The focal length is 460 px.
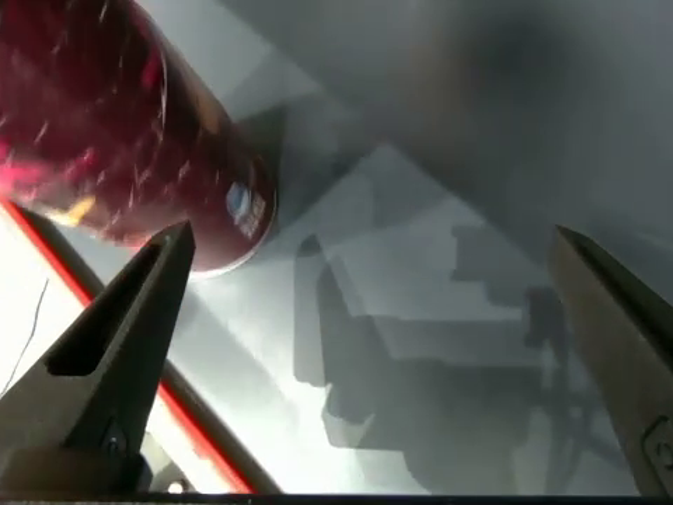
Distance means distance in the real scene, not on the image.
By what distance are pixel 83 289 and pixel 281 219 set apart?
0.10 m

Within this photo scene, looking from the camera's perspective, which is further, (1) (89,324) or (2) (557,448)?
(2) (557,448)

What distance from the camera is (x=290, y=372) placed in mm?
204

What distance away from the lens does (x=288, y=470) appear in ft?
0.64

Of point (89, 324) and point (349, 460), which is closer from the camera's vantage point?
point (89, 324)

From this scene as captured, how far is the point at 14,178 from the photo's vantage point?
0.11m

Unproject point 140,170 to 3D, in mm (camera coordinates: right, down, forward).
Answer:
(-55, -23, 128)

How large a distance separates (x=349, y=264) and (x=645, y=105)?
165 millimetres

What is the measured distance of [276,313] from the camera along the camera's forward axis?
0.21m

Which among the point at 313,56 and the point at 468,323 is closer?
the point at 468,323

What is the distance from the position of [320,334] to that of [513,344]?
0.09m

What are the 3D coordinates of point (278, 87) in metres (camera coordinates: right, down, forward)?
(-0.031, -0.088, 0.245)

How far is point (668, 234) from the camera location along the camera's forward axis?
204 millimetres

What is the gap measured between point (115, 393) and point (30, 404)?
0.01 meters

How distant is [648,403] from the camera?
0.08m

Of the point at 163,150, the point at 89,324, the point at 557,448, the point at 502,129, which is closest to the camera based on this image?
the point at 89,324

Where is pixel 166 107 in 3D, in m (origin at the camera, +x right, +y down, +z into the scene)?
(-0.046, -0.040, 0.125)

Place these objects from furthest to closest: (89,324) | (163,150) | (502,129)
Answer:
1. (502,129)
2. (163,150)
3. (89,324)

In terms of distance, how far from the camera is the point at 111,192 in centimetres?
12.7

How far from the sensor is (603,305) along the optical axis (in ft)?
0.31

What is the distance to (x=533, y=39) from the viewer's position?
23.8 cm

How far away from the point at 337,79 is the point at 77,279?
166 millimetres
